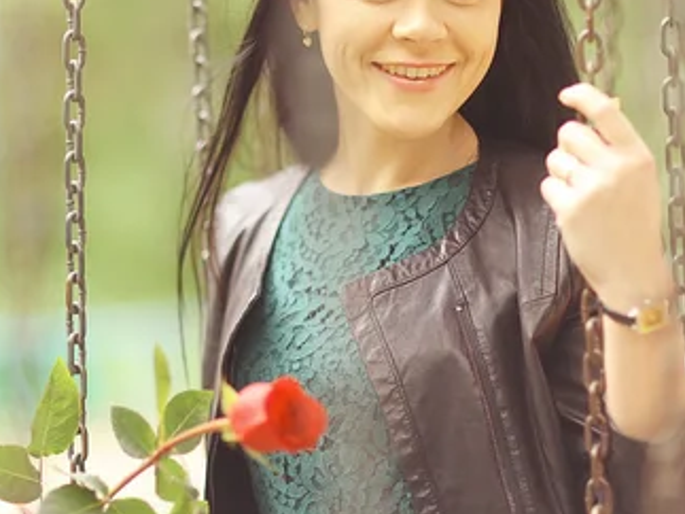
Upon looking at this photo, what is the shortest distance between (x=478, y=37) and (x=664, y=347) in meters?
0.31

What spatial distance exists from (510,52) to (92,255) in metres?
10.8

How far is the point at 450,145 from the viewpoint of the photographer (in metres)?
1.62

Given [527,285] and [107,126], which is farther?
[107,126]

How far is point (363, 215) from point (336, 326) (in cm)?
11

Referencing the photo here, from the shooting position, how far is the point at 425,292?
1.53 m

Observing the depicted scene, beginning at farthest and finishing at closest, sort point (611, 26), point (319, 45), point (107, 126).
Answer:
point (107, 126), point (611, 26), point (319, 45)

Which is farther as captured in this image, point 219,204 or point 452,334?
point 219,204

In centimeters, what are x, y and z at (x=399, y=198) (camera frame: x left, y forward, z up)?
(-5, 160, 5)

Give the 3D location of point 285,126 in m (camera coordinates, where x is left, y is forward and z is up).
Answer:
(0.06, 1.74, 0.13)

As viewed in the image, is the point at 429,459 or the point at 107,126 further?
the point at 107,126

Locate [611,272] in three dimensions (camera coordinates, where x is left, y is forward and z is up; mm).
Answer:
(-203, 1353, -12)

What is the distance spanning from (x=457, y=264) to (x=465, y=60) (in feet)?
0.57

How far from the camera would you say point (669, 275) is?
4.50 ft

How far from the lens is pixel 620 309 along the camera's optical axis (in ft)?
4.47

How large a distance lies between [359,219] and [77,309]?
30cm

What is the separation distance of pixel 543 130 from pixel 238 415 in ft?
1.61

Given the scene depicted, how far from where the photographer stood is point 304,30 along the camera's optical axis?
1627 mm

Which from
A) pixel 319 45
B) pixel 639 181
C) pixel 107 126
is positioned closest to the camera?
pixel 639 181

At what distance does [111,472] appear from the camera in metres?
6.07

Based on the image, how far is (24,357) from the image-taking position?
266 centimetres

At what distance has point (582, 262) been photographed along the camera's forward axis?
1360 millimetres

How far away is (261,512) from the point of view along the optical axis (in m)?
1.64
